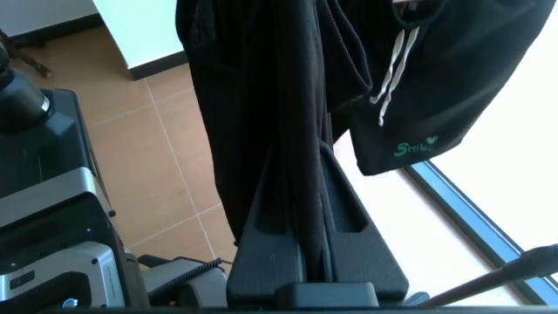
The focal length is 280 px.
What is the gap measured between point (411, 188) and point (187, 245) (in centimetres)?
99.1

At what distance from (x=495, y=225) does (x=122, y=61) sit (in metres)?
2.198

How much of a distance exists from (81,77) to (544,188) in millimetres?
2384

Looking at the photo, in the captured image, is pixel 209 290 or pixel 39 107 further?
pixel 209 290

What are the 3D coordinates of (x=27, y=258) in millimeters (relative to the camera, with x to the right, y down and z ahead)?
(-330, 130, 372)

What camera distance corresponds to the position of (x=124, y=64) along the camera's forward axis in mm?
1783

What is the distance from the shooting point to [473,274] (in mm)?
1043

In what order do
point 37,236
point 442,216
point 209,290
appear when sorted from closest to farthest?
point 37,236 → point 209,290 → point 442,216

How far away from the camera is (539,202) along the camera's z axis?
1.065 m

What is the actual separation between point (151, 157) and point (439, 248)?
133.3cm

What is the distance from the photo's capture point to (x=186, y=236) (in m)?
1.168

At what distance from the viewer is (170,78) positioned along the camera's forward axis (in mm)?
1684

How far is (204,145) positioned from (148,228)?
45.9cm

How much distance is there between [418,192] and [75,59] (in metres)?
2.171

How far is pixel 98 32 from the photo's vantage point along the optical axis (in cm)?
200.0

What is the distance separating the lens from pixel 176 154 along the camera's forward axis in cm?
138.4

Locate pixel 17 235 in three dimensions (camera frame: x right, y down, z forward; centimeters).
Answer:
(-35.1, 10.2, 37.9)

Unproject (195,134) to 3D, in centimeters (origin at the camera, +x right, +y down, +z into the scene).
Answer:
(-41.4, -12.8, 144.6)

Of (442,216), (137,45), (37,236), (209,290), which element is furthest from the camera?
(137,45)

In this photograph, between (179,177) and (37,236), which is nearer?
(37,236)

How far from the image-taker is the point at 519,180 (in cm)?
111.2

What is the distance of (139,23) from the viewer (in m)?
1.533

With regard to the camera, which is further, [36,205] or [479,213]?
[479,213]
